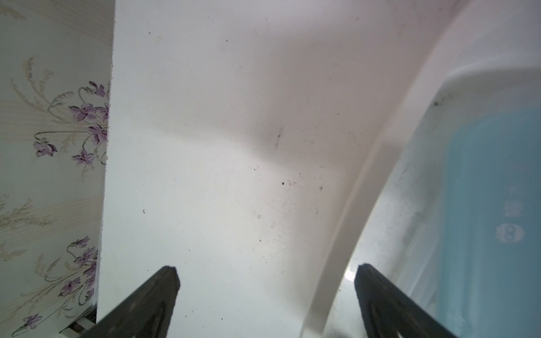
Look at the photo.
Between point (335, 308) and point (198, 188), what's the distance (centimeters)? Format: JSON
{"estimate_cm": 16.0}

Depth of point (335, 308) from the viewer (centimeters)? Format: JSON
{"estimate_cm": 16.5}

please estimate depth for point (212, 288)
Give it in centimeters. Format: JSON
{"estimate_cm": 19.6}

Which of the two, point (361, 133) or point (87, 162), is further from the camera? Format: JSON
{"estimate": "point (87, 162)"}

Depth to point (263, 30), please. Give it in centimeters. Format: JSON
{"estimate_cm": 15.2}

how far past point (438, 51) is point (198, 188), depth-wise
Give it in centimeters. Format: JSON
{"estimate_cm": 6.0}

